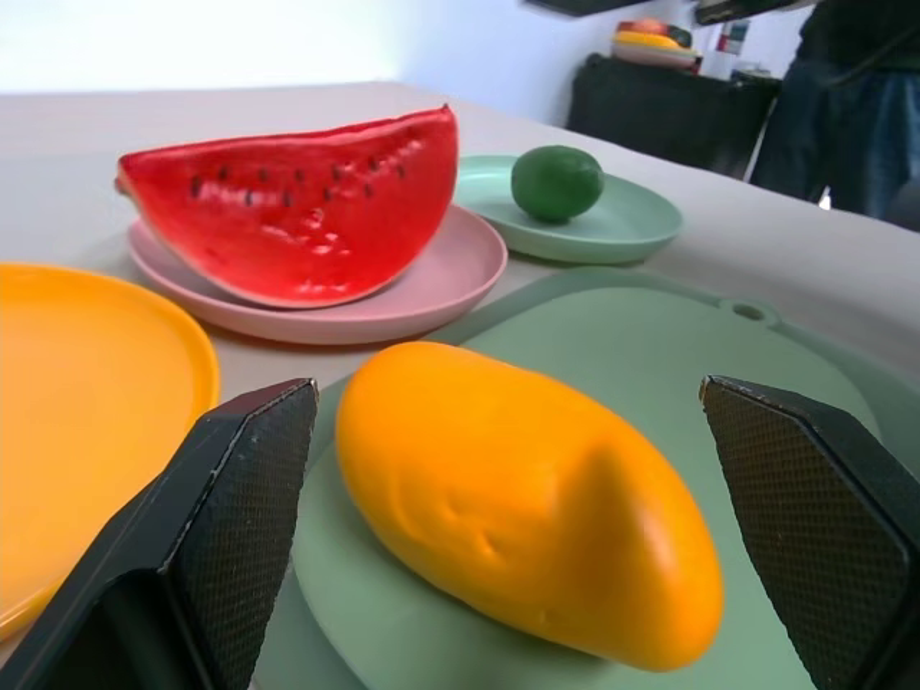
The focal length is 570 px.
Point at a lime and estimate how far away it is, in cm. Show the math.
Pixel: (555, 184)
Edge pixels: (511, 184), (603, 184)
Apparent span = 603 - 511 = 92 px
Physical span: about 6.4 cm
Distance from the camera = focal length * physical span / apparent span = 570 * 6.4 / 92 = 39.7 cm
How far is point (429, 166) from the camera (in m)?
0.28
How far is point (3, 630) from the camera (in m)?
0.13
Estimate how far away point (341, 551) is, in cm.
15.4
